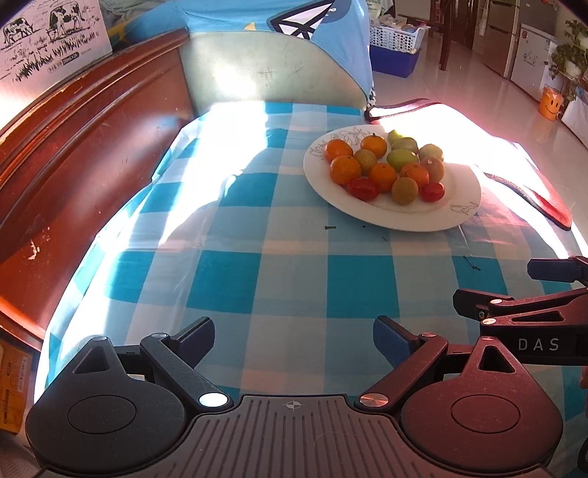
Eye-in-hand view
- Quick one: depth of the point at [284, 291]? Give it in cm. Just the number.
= 21.2
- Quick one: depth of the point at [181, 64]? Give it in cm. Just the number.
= 35.3
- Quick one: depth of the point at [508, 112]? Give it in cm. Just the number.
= 124.7
